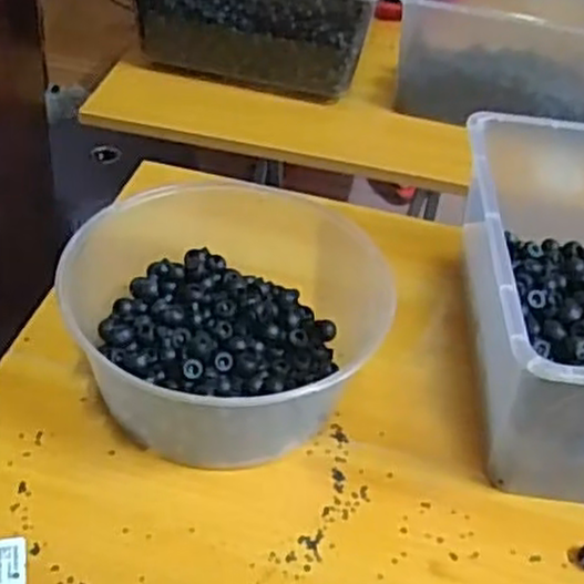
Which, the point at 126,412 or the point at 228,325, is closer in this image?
the point at 126,412

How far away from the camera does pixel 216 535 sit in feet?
1.690

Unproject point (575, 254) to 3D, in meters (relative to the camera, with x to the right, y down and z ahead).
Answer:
(0.239, -0.032, 0.701)

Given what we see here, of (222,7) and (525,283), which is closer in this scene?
(525,283)

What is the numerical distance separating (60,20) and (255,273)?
1.080 metres

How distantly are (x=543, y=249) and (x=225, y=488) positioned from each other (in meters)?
0.349

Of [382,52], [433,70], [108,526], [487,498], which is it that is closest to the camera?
[108,526]

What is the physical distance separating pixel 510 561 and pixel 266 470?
168 mm

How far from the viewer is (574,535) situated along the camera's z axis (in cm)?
54.2

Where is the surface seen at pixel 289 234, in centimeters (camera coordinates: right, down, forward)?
(-0.2, -4.7, 66.4)

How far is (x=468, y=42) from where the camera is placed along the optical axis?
3.492 feet

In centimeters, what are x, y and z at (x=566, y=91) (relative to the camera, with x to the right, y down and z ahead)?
(29.2, -21.3, 88.5)

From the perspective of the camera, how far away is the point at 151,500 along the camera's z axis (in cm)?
52.9

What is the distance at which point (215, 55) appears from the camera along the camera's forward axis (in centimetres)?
91.9

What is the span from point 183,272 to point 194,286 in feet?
0.052

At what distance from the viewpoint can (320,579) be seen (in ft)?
1.645

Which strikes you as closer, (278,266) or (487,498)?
(487,498)

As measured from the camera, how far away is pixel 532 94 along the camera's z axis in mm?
887

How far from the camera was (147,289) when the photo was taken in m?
0.622

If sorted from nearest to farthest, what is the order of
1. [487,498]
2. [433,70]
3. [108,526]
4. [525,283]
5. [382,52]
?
[108,526] < [487,498] < [525,283] < [433,70] < [382,52]

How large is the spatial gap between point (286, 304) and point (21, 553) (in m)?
0.270

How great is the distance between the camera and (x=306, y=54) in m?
0.890

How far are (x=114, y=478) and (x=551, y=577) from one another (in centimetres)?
29.0
